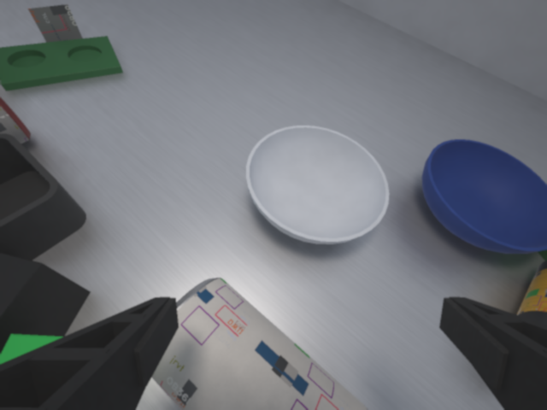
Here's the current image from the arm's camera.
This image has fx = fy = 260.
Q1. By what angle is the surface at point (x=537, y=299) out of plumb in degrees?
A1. ~10 deg

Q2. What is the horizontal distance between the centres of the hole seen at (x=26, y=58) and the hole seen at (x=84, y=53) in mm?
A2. ~62 millimeters

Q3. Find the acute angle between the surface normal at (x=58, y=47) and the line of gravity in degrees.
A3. ~0 deg

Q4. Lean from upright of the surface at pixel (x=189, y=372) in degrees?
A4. ~59 deg

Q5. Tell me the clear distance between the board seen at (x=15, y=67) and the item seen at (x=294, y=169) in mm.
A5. ~231 millimeters

